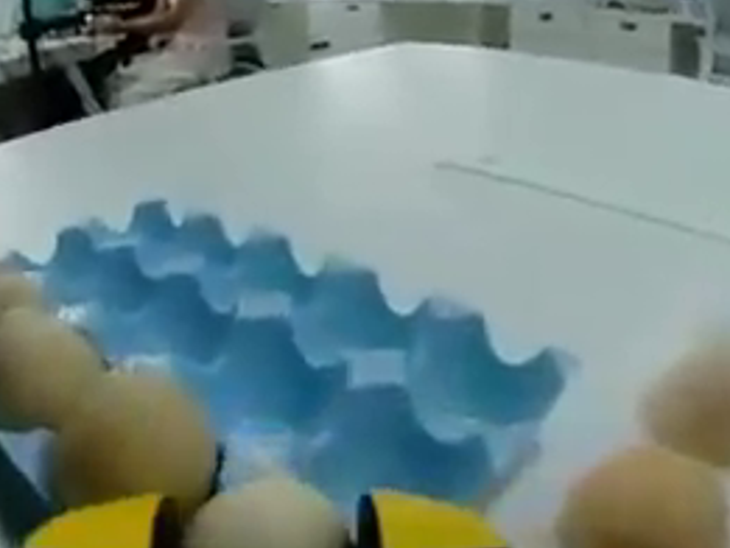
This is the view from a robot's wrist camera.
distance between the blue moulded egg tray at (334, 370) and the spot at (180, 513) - 74 millimetres
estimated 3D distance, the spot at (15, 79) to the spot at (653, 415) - 2229 millimetres
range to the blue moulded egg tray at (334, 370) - 181 millimetres
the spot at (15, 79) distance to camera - 1772 millimetres
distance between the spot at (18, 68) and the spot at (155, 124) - 1529 millimetres
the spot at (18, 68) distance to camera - 1671 millimetres
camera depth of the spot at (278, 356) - 190 millimetres
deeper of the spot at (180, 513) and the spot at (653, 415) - The spot at (653, 415)
